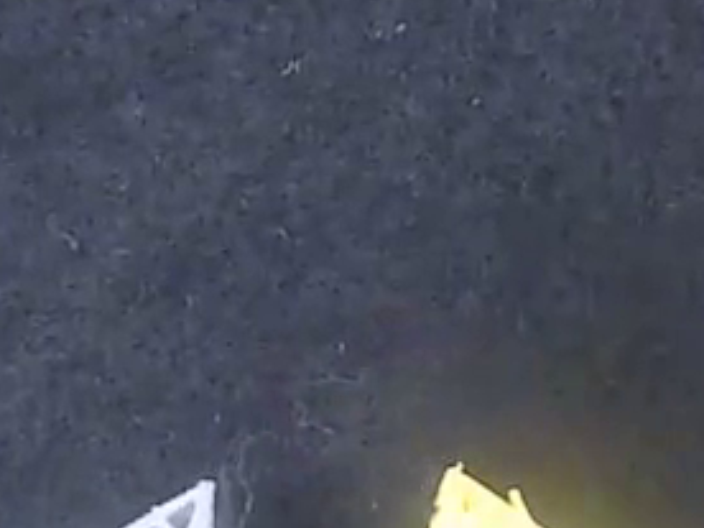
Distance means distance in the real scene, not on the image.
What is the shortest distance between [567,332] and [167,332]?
0.054 metres

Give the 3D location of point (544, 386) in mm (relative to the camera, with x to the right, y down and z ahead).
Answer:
(26, 16, 154)

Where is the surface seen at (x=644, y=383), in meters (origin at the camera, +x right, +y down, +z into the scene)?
(0.040, 0.016, 0.159)

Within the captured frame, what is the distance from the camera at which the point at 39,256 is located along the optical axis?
5.39 inches

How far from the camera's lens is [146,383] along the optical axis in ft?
0.456

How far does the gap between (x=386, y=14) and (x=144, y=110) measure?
3.4 cm

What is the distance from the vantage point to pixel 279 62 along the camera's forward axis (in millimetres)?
147

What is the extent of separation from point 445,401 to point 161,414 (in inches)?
1.45

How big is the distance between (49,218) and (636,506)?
86 mm

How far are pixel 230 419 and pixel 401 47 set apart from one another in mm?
53

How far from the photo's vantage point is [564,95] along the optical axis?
15.8 cm

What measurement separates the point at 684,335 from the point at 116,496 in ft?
0.264

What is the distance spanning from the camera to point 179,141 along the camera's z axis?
0.468 feet

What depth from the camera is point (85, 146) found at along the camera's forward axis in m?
0.139

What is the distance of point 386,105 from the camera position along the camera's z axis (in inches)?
5.94

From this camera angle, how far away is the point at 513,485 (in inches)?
5.98

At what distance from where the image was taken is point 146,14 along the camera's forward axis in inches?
5.62

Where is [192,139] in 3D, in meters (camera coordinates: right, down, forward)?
(-0.019, -0.015, 0.143)
